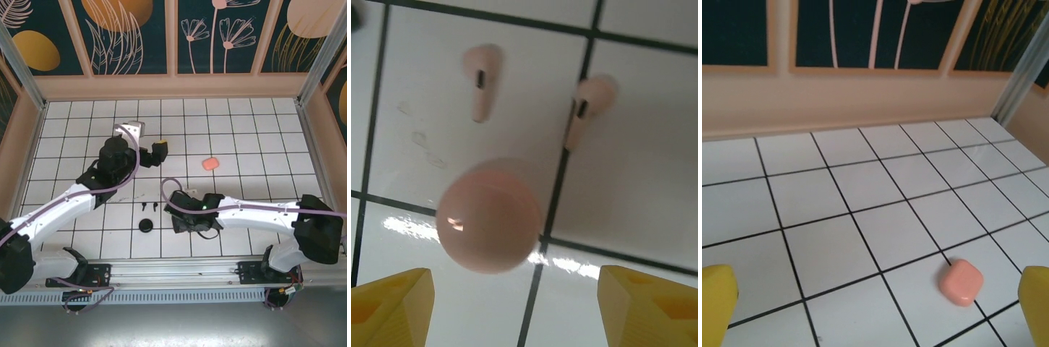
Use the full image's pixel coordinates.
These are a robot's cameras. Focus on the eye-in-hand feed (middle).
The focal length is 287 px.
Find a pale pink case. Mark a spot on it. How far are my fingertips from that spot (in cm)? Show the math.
Where the fingertips would meet: pixel (515, 281), depth ~ 9.3 cm
Pale pink case: pixel (488, 215), depth ~ 13.0 cm
Ahead = object depth - fingertip depth = 13.0 - 9.3 = 3.7 cm
Right of the fingertips ~ -1.1 cm
Down from the fingertips ~ -1.7 cm
Distance = sqrt(ahead**2 + right**2 + down**2) = sqrt(3.7**2 + (-1.1)**2 + (-1.7)**2) = 4.2 cm
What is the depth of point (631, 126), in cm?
13.3
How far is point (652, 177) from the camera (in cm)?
13.5
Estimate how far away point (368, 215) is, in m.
0.155
